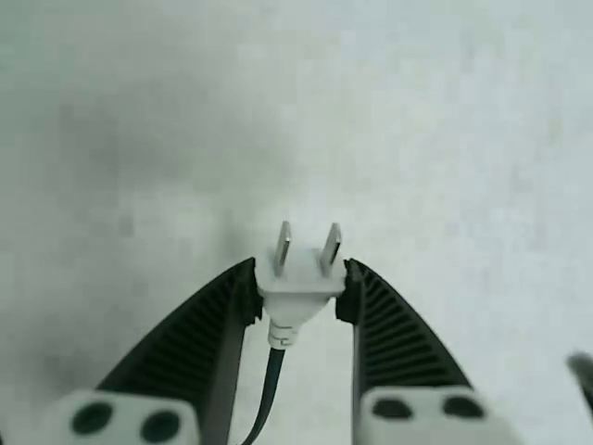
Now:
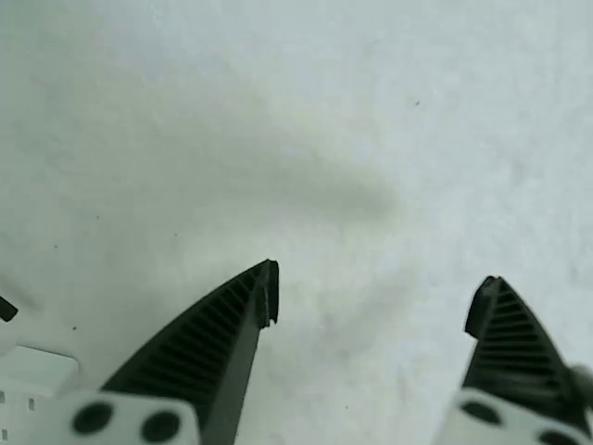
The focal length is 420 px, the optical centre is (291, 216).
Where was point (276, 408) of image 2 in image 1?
hidden
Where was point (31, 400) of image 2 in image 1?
out of view
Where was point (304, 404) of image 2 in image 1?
hidden
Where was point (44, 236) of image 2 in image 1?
out of view
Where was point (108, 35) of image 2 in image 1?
out of view
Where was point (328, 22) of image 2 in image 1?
out of view
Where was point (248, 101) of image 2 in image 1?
out of view
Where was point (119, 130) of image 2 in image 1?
out of view
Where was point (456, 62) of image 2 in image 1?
out of view
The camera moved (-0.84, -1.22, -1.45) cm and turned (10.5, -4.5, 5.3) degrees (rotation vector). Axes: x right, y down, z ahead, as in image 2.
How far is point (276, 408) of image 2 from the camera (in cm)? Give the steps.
Same point in image 1: hidden, so can't triangulate
Depth: about 20.0 cm
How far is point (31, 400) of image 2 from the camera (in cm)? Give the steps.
Same point in image 1: out of view, so can't triangulate
Depth: about 16.9 cm
